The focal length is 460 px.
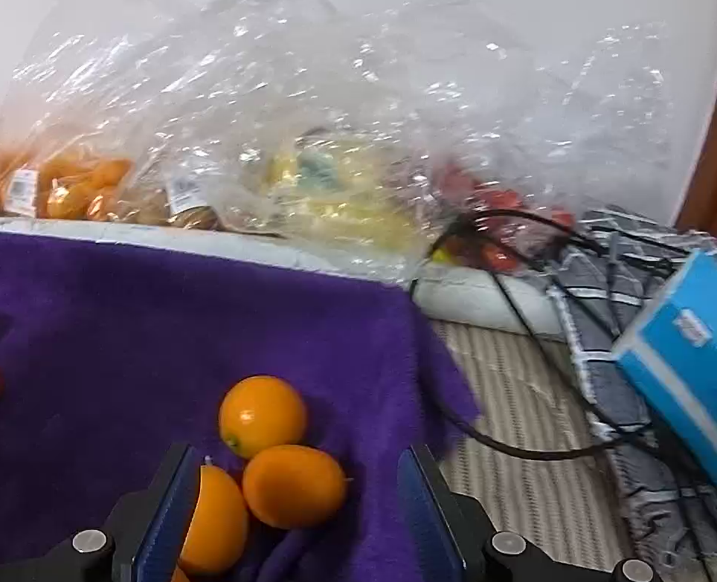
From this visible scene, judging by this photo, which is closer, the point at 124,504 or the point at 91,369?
the point at 124,504

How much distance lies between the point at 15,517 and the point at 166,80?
30.2 centimetres

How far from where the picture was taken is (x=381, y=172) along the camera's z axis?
10.48 inches

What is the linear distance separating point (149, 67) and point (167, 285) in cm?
18.9

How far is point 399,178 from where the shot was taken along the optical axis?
0.852ft

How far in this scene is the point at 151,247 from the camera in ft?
0.757

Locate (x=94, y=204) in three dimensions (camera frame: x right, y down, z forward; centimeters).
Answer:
(-18.9, -6.8, 29.0)

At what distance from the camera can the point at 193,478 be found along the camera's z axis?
94mm

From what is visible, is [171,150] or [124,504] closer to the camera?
[124,504]

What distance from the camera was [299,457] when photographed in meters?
0.150

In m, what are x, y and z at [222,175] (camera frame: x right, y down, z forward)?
(-0.084, -0.074, 0.273)

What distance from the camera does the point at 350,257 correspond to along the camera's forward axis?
0.245 meters

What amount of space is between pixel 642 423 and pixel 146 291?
0.277m

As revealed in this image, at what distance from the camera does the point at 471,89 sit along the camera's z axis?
28.2 centimetres

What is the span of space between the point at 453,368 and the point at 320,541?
11.0 cm

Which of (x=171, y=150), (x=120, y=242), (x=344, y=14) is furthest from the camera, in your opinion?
(x=344, y=14)

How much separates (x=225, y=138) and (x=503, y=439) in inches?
9.77

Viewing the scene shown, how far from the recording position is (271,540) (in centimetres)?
14.5

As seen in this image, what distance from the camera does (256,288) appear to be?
228mm

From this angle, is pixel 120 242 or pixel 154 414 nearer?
pixel 154 414

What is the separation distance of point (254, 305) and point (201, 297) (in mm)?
29

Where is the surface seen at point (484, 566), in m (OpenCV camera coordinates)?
(0.024, 0.048, 0.069)

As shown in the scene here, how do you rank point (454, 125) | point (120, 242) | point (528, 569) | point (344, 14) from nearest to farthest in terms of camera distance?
1. point (528, 569)
2. point (120, 242)
3. point (454, 125)
4. point (344, 14)
